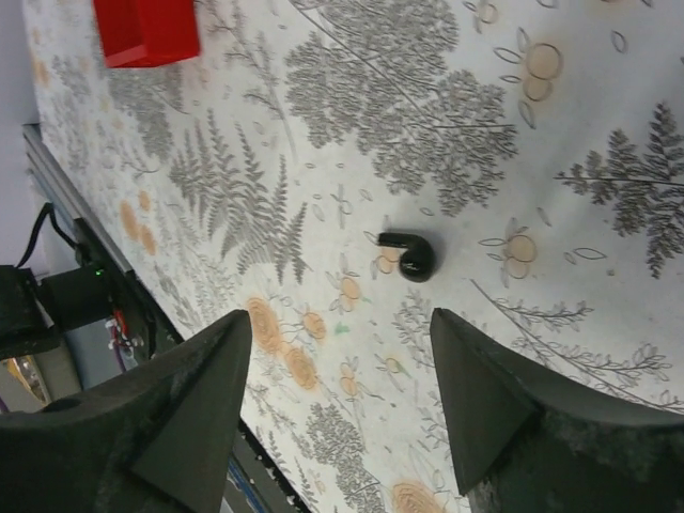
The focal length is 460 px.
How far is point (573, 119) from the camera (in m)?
0.137
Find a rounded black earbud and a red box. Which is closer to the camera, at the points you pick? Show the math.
Rounded black earbud: pixel (419, 259), depth ~ 18.6 cm
Red box: pixel (148, 27), depth ~ 24.3 cm
Comparison: 18.6 < 24.3
Closer: rounded black earbud
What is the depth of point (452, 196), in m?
0.174
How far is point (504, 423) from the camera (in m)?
0.080
